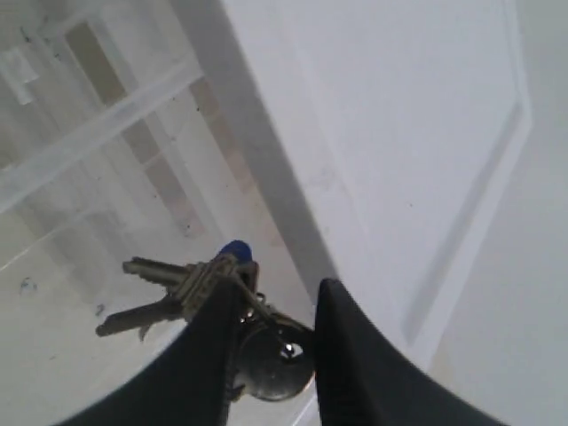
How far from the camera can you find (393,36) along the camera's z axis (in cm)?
17.8

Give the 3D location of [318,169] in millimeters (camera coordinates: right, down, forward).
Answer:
(11, -8, 134)

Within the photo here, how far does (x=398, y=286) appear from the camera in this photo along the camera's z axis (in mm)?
175

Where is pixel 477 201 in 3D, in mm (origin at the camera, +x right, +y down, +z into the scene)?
(105, 3, 238)

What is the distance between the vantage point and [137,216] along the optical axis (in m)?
0.348

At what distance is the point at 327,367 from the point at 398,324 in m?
0.078

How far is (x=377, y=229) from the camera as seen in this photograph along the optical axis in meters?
0.164

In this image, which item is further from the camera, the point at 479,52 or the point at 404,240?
the point at 479,52

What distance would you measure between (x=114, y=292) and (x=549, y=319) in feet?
2.020

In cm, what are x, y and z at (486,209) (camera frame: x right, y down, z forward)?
(11.6, 0.8, 25.1)

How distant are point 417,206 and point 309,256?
0.070 m

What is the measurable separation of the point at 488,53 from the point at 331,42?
16.2cm

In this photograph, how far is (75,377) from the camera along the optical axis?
31.3 cm

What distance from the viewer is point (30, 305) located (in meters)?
0.293

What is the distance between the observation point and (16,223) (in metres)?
0.287

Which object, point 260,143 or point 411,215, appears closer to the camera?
point 260,143

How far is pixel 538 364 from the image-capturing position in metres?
0.705

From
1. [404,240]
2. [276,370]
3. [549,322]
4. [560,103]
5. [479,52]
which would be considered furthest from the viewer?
[549,322]

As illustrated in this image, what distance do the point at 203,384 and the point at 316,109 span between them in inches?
3.42

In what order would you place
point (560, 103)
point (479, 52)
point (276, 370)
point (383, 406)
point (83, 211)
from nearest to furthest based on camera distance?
point (383, 406) < point (276, 370) < point (479, 52) < point (83, 211) < point (560, 103)

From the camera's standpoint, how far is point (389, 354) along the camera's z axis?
3.21 inches

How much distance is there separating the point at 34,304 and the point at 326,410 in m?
0.261

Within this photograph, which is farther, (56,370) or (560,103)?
(560,103)
